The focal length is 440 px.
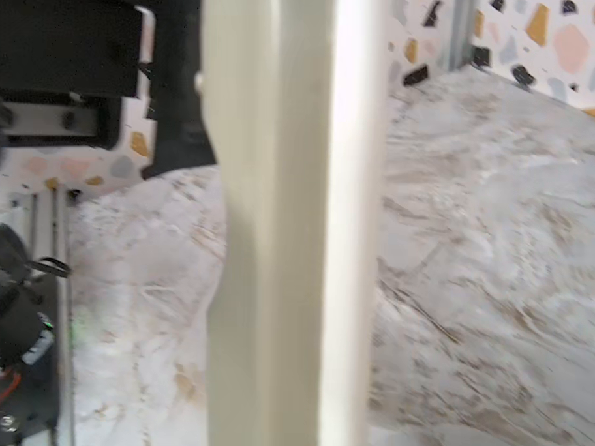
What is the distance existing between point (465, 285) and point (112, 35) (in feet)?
1.26

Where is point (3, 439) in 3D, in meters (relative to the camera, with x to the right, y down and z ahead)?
(-0.251, 0.173, 0.349)

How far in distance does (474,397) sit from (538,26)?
1.934 feet

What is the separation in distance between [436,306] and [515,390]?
3.76 inches

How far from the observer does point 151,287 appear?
1.579ft

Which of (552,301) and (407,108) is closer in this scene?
(552,301)

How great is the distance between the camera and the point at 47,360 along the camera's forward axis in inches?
16.07

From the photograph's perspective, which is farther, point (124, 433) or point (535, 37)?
point (535, 37)

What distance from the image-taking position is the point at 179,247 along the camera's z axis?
529mm

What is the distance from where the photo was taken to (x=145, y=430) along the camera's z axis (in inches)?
13.83

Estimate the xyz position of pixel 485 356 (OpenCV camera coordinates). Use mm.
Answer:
(155, 106, 371)

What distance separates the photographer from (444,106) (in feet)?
2.35

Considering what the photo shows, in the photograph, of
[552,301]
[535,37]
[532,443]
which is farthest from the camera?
[535,37]

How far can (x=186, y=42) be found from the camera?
140 millimetres

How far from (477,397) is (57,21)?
13.91 inches

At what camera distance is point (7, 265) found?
0.36 metres

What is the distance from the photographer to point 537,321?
39.3 centimetres

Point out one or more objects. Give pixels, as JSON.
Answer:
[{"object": "remote control", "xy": [287, 275]}]
